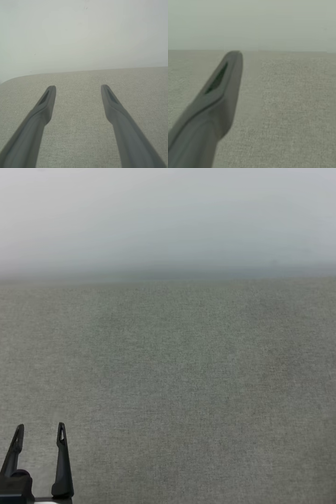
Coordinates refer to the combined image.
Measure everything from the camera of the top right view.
Prompt: Find how much deeper the spot at pixel 322,109 is than the spot at pixel 305,155 in this image. (Unit: centimetres) Reply in plain English.
Response: 5.4 cm, approximately.

Prompt: Compute the depth of the spot at pixel 209,135 in camera coordinates. (Unit: centimetres) Reply in plain English.
Response: The camera is 8.1 cm from the spot at pixel 209,135.

Prompt: Guess how far the spot at pixel 299,41 is from the lens. (Unit: centimetres) Reply in plain English.
Response: About 66.9 cm from the camera.

Prompt: depth from camera for the spot at pixel 334,105
(Unit: centimetres) Reply in plain English.
Response: Roughly 33.0 cm from the viewpoint.

Prompt: What is the depth value of the spot at pixel 271,116 (centimetres)? Reply in plain English.
Response: Somewhere near 32.8 cm.

Prompt: distance from camera to the spot at pixel 205,20 (centimetres)? Reply in plain English.
Response: I'd say 70.9 cm.

Prompt: How far is the spot at pixel 322,109 away from the spot at pixel 334,105 (centimetres)? Reply in plain English.
Response: They're about 1.7 cm apart.

